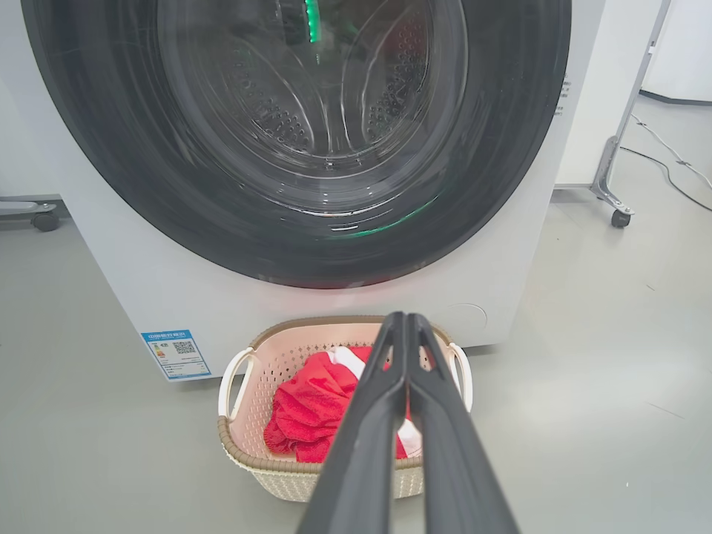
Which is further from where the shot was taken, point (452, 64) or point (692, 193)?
point (692, 193)

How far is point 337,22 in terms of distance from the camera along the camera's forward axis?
37.6 cm

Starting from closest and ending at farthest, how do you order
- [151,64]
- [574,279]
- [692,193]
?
[151,64]
[574,279]
[692,193]

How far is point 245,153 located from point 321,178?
9.2cm

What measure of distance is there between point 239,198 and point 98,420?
0.45 metres

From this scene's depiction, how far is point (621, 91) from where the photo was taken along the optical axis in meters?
0.93

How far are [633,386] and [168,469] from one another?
2.448 feet

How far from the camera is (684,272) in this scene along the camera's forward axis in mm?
836

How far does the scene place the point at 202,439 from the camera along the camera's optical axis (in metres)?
0.56

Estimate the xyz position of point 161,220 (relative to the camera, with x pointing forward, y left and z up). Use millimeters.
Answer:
(414, 207, 49)

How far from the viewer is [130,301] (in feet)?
1.69

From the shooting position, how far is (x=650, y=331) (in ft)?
2.25

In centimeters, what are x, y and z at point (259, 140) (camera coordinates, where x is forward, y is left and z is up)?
(44.6, 11.3, 15.0)

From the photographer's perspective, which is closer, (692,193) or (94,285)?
(94,285)

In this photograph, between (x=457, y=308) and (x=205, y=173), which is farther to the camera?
(x=457, y=308)

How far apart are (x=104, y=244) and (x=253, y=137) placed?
0.22 metres

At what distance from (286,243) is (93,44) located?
0.25 meters

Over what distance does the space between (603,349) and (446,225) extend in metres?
0.48

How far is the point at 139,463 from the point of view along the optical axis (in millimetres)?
539

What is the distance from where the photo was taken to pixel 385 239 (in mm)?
437

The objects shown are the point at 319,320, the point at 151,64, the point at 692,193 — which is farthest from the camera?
the point at 692,193

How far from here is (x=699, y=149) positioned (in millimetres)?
1622

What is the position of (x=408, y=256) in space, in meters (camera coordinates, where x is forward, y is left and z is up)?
(0.446, -0.066, 0.010)
